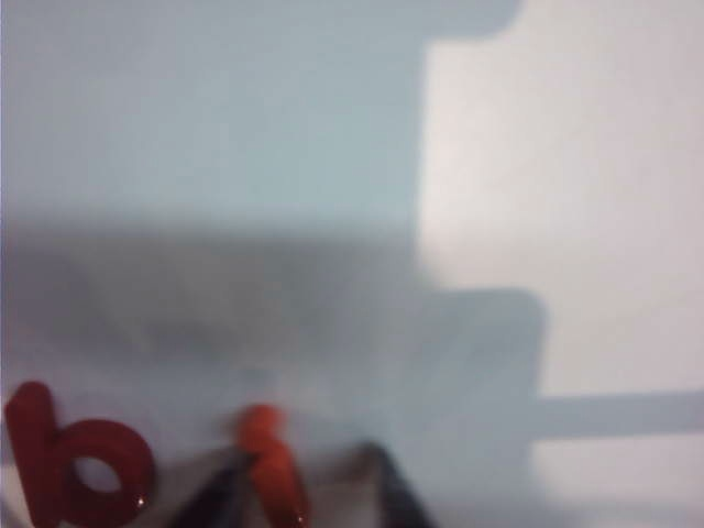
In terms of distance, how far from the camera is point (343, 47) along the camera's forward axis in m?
0.072

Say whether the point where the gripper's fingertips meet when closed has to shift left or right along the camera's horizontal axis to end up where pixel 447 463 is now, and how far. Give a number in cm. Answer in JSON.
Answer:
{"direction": "right", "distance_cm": 2.7}

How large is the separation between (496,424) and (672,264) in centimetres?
4.4

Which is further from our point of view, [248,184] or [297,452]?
[297,452]

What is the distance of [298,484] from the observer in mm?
101

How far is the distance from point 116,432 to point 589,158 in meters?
0.097

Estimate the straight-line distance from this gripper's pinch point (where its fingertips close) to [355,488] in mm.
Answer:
15

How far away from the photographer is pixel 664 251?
3.44 inches

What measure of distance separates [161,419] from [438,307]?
0.183ft

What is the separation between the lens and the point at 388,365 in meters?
0.093

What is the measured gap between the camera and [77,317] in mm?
85

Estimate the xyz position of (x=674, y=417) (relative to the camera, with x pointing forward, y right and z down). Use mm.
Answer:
(101, 64, 31)

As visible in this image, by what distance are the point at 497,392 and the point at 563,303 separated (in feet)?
0.070

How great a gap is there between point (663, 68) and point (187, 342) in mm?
89

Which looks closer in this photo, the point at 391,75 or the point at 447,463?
the point at 391,75

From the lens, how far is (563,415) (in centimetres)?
9.9

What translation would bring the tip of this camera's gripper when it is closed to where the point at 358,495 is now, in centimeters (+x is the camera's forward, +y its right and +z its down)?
(0.9, 0.9, 1.1)

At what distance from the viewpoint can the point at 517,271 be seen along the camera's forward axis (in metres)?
0.087

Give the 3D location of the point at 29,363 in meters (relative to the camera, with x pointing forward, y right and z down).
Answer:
(0.088, -0.058, 0.018)

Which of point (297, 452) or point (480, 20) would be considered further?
point (297, 452)

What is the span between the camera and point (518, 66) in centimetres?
7.4

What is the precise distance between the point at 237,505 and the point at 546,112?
0.261ft

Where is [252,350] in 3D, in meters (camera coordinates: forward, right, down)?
(0.090, -0.019, 0.016)

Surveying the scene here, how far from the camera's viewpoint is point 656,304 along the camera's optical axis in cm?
9.1
